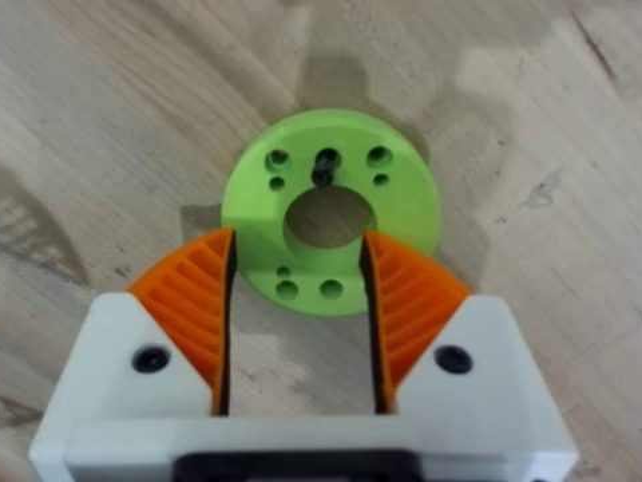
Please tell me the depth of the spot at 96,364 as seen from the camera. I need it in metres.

About 0.134 metres.

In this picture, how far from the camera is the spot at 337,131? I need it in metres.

About 0.183 metres.

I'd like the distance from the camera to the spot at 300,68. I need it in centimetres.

About 18.9 centimetres.

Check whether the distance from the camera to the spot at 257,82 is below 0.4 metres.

Yes.

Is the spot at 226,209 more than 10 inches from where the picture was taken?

No.

